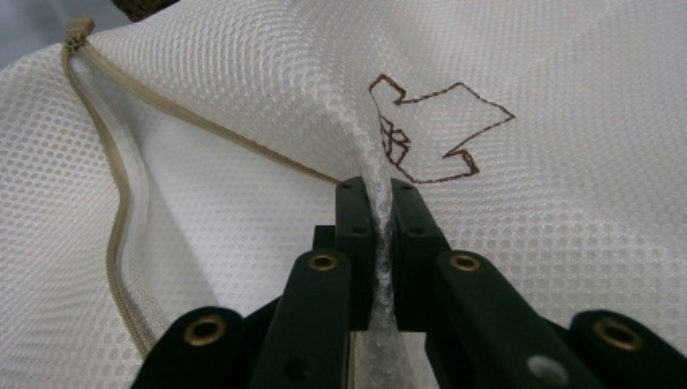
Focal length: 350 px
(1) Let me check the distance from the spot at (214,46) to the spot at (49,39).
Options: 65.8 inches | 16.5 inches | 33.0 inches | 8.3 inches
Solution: 8.3 inches
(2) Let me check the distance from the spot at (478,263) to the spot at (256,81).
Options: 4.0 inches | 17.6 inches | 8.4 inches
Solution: 4.0 inches
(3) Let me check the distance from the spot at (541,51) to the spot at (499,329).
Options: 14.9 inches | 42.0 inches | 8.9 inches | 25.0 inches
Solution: 8.9 inches
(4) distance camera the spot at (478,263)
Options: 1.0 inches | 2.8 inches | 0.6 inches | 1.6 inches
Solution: 2.8 inches
